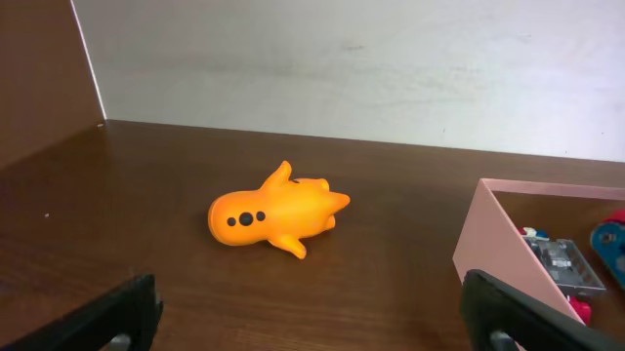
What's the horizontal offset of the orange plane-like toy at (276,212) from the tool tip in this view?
1.5 inches left.
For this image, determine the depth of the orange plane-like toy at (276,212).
12.7 inches.
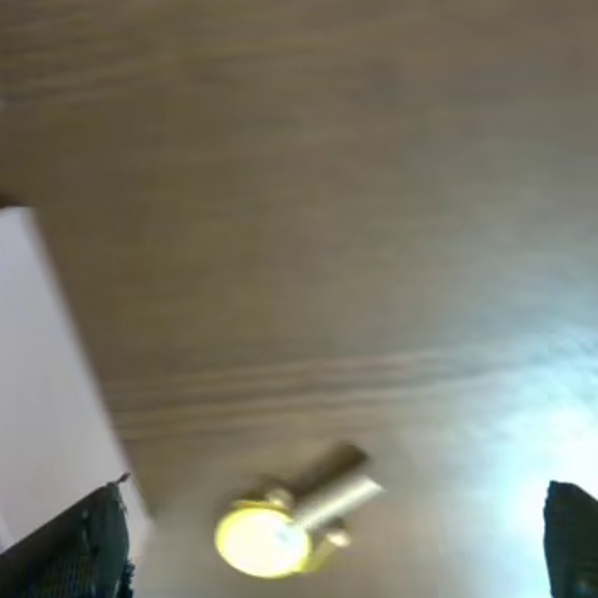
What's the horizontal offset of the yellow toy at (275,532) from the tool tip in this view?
1.0 inches left.
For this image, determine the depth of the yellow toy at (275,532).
12.2 inches.
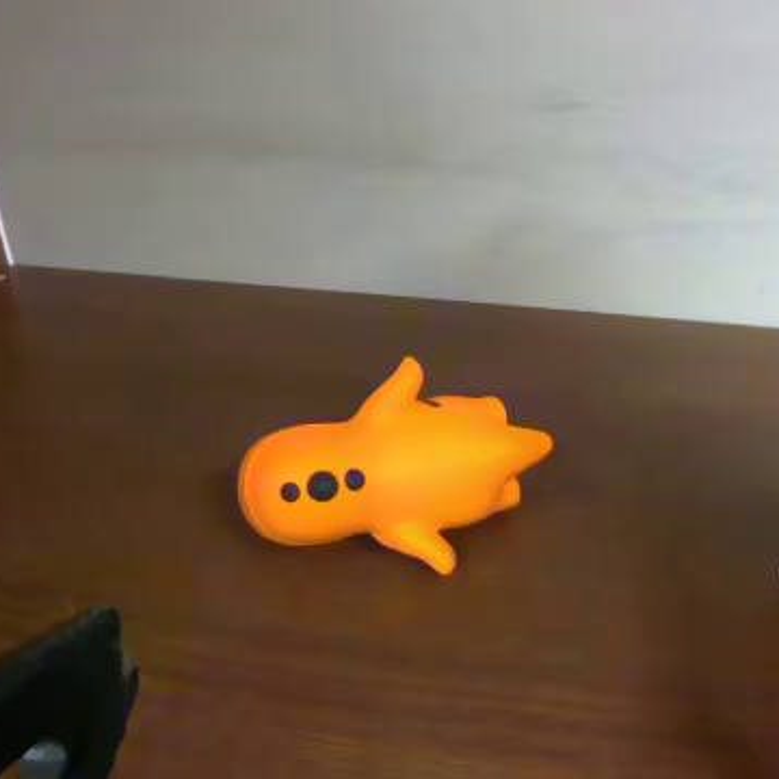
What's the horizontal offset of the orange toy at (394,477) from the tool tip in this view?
1.4 inches left.
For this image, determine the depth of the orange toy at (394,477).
12.7 inches.
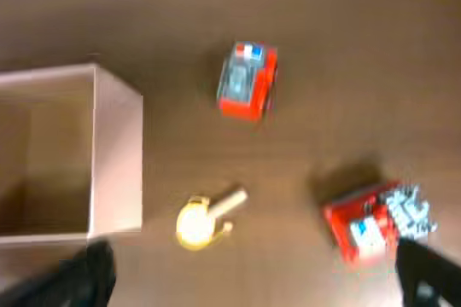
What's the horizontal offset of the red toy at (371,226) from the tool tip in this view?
4.8 inches right.
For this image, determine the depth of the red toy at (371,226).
10.7 inches.
